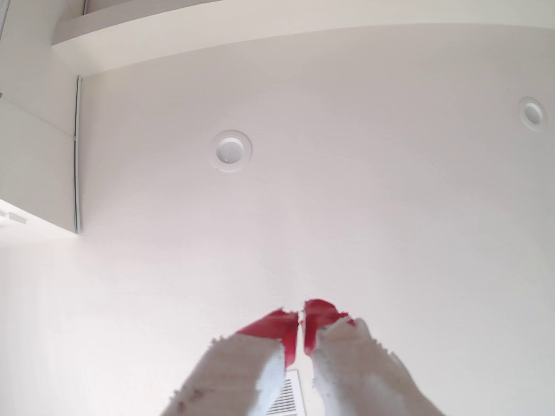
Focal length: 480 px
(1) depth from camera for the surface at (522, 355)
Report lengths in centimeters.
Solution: 148.3 cm
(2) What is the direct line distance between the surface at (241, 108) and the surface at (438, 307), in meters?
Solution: 1.075 m
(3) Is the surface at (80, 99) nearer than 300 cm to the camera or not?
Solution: yep
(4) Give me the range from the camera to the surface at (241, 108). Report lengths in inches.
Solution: 73.2 in
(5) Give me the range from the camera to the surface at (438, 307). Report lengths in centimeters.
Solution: 157.9 cm
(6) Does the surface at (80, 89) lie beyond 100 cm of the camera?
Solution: yep
